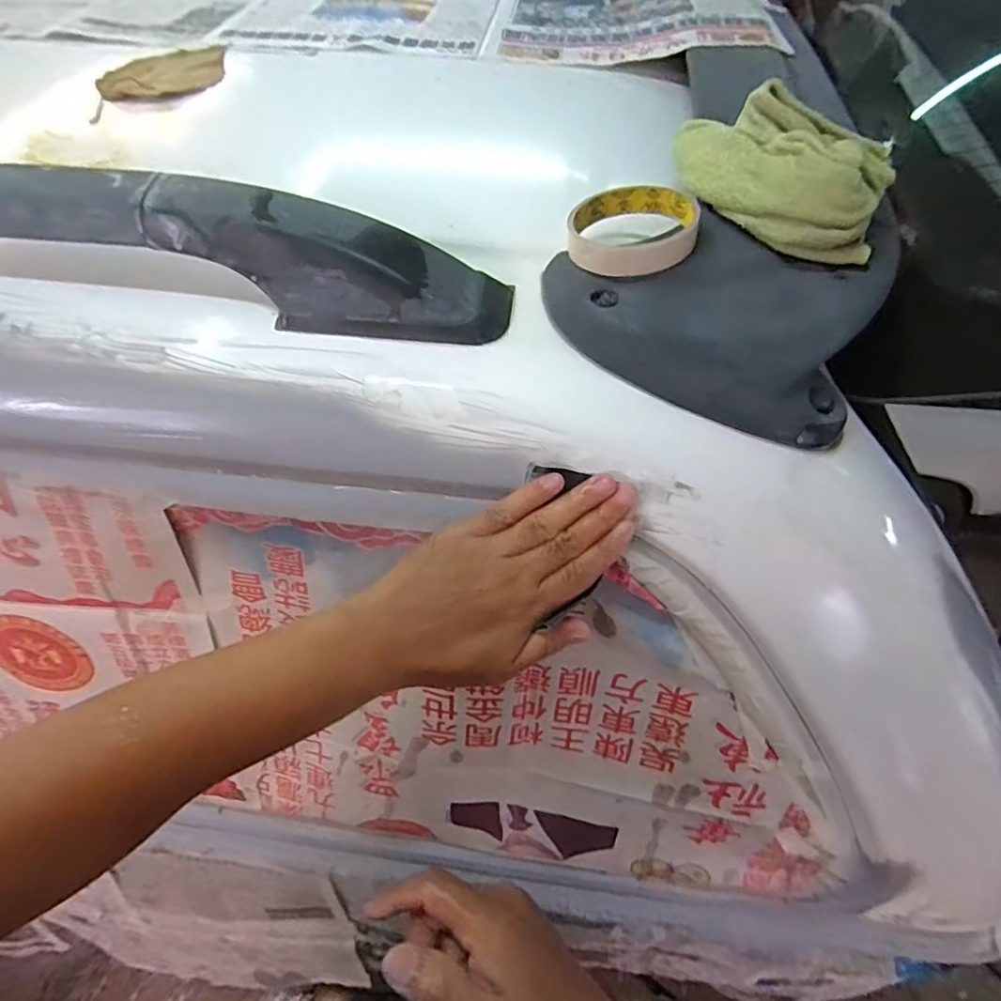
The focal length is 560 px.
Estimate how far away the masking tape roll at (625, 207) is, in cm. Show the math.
Edge pixels: (566, 231), (698, 231)
True size ≈ 8.8 cm
Size in pixels = 698 − 566 = 132 px
Distance = focal length × true size ÷ size in pixels = 560 × 8.8 ÷ 132 = 37.3 cm
